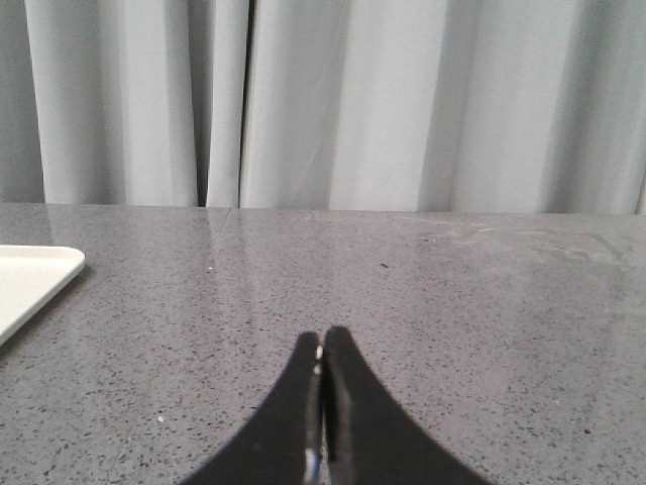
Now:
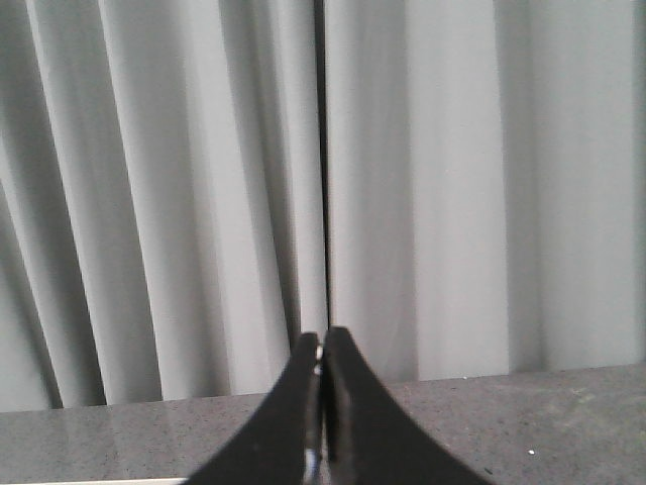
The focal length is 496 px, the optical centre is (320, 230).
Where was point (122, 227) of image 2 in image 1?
out of view
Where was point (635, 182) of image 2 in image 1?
[571, 24]
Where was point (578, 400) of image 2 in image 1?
[478, 230]
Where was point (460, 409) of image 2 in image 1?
[365, 229]
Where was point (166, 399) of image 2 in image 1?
[48, 202]
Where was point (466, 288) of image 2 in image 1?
[389, 120]
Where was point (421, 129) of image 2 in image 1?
out of view
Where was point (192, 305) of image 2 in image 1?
[85, 100]
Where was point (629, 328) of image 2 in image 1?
[535, 180]
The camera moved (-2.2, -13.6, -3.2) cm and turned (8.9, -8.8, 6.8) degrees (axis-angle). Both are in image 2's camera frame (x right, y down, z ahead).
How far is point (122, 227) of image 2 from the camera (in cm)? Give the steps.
Same point in image 1: out of view, so can't triangulate
Depth: about 69.6 cm
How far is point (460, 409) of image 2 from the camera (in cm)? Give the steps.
Same point in image 1: (365, 229)
Lens distortion: small
With the camera's turn undone = (365, 229) rotated by (-8.9, 8.8, -6.8) degrees = (449, 297)
Shift in y = 297 - 409 = -112 px
Pixels from centre = 297 - 230 = 67 px
Depth = (focal length * move down - pixels from centre * move ahead) / shift = (496 * (-13.6) - 67 * (-3.2)) / (-112) = (-6745.6 - (-214.4)) / (-112) = -6531.2 / (-112) = 58.3 cm
